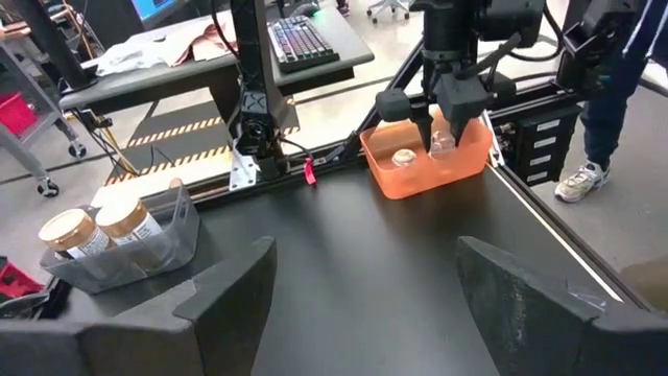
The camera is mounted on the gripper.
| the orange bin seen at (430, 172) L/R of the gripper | right |
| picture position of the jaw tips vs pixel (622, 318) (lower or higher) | higher |
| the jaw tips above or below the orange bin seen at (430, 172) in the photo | below |
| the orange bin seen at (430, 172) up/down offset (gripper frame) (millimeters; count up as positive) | -94 |
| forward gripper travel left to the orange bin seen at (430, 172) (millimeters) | 398 |
